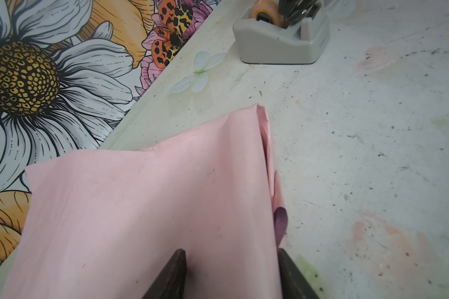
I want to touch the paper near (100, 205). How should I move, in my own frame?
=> 88 mm left, 4 mm up, 38 mm forward
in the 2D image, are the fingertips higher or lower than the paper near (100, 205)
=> lower
